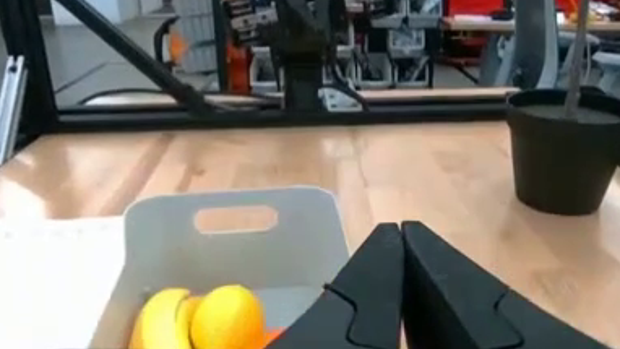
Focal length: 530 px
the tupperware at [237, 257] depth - 391 mm
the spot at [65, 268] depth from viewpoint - 414 mm
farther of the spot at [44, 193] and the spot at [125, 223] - The spot at [44, 193]
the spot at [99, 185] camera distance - 579 mm
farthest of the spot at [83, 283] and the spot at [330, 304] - The spot at [83, 283]
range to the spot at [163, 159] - 644 mm
